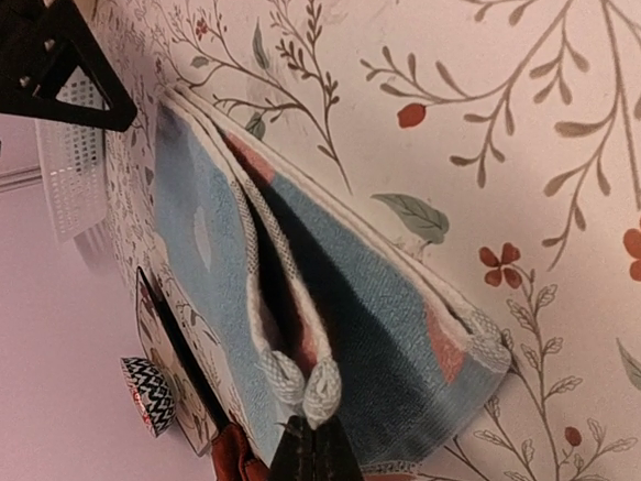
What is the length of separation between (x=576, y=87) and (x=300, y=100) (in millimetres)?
107

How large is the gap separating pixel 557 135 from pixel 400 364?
93mm

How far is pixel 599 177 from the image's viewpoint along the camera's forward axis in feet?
0.24

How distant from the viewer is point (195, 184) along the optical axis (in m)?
0.21

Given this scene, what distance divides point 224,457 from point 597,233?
1.214ft

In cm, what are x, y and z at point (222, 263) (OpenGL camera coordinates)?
(-5.2, -1.2, -19.5)

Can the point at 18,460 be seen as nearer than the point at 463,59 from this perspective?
No

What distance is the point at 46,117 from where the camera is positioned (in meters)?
0.14

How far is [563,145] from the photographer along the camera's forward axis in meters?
0.08

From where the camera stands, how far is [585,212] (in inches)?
3.11

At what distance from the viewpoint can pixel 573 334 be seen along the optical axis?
87mm

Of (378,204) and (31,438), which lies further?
(31,438)

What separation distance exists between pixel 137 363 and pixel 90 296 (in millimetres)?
249

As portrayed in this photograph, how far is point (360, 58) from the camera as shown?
0.12 metres

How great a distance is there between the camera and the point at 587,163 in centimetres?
7.6

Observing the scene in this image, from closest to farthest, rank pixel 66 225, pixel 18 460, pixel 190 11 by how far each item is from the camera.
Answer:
pixel 190 11, pixel 18 460, pixel 66 225

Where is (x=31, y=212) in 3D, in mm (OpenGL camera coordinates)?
(-614, 58, -633)

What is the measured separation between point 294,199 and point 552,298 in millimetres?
104

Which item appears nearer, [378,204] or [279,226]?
[378,204]

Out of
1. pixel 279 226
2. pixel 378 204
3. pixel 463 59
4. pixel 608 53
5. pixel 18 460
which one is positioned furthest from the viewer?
pixel 18 460

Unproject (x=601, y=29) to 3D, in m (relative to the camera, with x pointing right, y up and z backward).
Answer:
(0.068, 0.050, -0.062)

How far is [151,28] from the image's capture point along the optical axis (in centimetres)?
26.6
